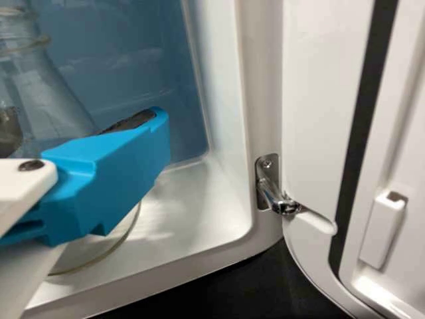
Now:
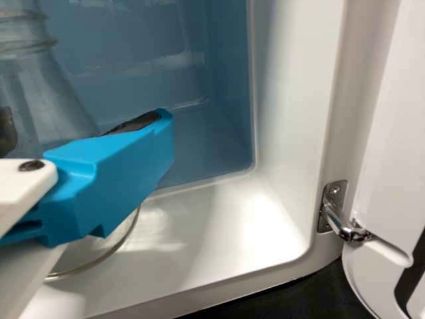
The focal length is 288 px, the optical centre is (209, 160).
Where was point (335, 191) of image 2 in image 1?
[267, 166]
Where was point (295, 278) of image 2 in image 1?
[245, 258]
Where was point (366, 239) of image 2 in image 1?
[297, 210]
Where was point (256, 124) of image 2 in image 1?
[204, 108]
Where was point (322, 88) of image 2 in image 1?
[235, 61]
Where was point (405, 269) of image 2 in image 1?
[332, 237]
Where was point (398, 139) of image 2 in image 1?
[304, 105]
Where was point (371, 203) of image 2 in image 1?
[295, 174]
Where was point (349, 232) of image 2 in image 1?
[279, 204]
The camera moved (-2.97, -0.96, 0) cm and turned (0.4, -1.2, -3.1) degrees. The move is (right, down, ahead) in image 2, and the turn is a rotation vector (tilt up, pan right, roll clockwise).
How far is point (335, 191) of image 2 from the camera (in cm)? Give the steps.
Match in image 1: (267, 166)
Lens distortion: small
Corrected for the turn = (267, 166) rotated by (-0.4, 1.2, 3.1) degrees = (273, 171)
Parallax in x = 273 − 335 = -62 px
Pixels from centre = 273 − 209 = 64 px
Depth = (focal length × move right − pixels from centre × move ahead) / parallax = (288 × (-2.97) − 64 × 0) / (-62) = (-855.36 − 0) / (-62) = -855.36 / (-62) = 13.8 cm
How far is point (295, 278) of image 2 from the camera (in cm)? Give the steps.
Match in image 1: (245, 258)
Lens distortion: small
Corrected for the turn = (245, 258) rotated by (-0.4, 1.2, 3.1) degrees = (246, 262)
Parallax in x = 246 − 295 = -49 px
Pixels from centre = 246 − 209 = 37 px
Depth = (focal length × move right − pixels from centre × move ahead) / parallax = (288 × (-2.97) − 37 × 0) / (-49) = (-855.36 − 0) / (-49) = -855.36 / (-49) = 17.5 cm
